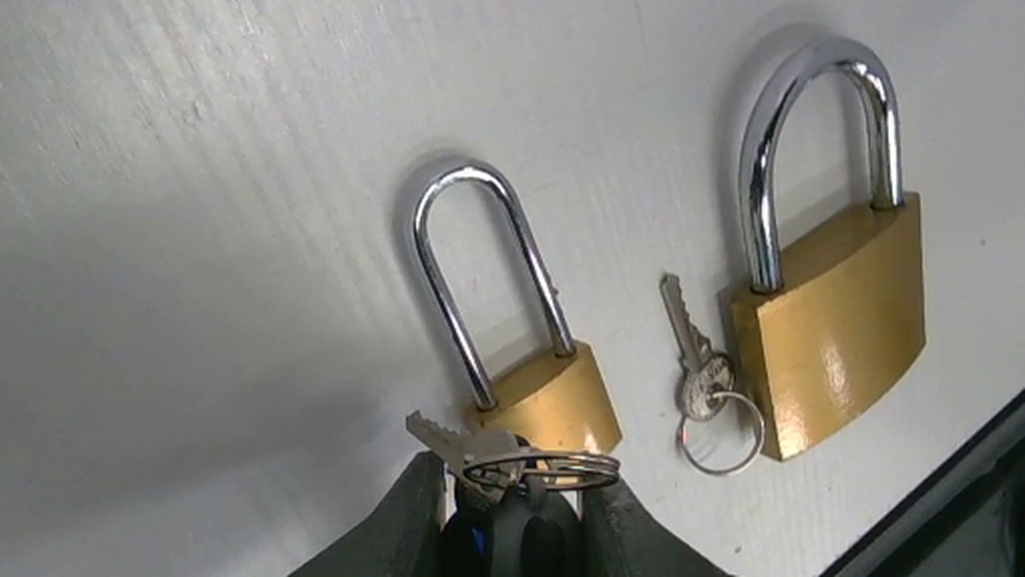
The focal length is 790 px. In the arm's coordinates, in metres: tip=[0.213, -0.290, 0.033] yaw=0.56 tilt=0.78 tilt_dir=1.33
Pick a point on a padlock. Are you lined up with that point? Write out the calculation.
Padlock: pixel (831, 326)
Spot straight below the gripper: (478, 443)
Error right in the image ≈ 0.099 m
Error up in the image ≈ 0.009 m
Image right, in the arm's axes = (cos(yaw), sin(yaw)) = (cos(0.56), sin(0.56)) = (0.847, 0.531)
Image up, in the arm's axes = (-sin(yaw), cos(yaw)) = (-0.531, 0.847)
Move = error right × image right + error up × image up = 0.099 × (0.847, 0.531) + 0.009 × (-0.531, 0.847) = (0.079, 0.060) m
New position = tip + move = (0.213, -0.290) + (0.079, 0.060) = (0.292, -0.230) m
Distance to move = √(0.079² + 0.060²) = 0.099 m
Lined up (within 0.02 m)? 0.099 ≥ 0.02, so no
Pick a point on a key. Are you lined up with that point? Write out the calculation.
Key: pixel (710, 370)
Spot straight below the gripper: (478, 443)
Error right in the image ≈ 0.071 m
Error up in the image ≈ -0.001 m
Image right, in the arm's axes = (cos(yaw), sin(yaw)) = (cos(0.56), sin(0.56)) = (0.847, 0.531)
Image up, in the arm's axes = (-sin(yaw), cos(yaw)) = (-0.531, 0.847)
Move = error right × image right + error up × image up = 0.071 × (0.847, 0.531) + (-0.001) × (-0.531, 0.847) = (0.061, 0.037) m
New position = tip + move = (0.213, -0.290) + (0.061, 0.037) = (0.274, -0.253) m
Distance to move = √(0.061² + 0.037²) = 0.071 m
Lined up (within 0.02 m)? 0.071 ≥ 0.02, so no
